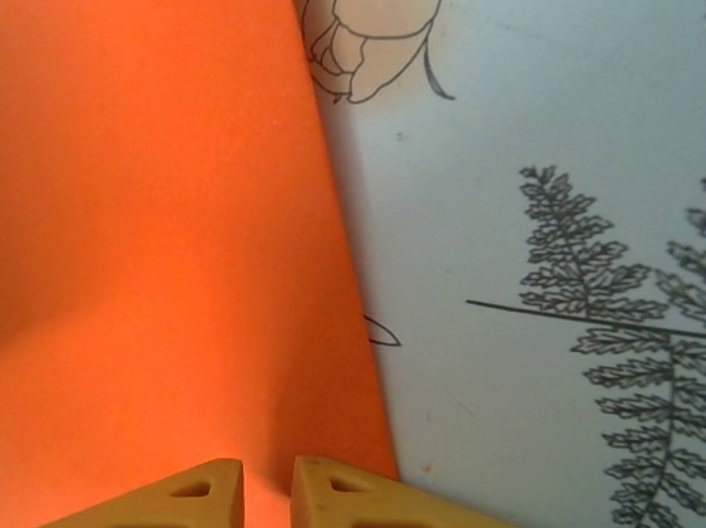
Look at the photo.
Is 20 mm more than the distance from the fingertips to the orange paper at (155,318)?
[A] No [B] Yes
=> [A]
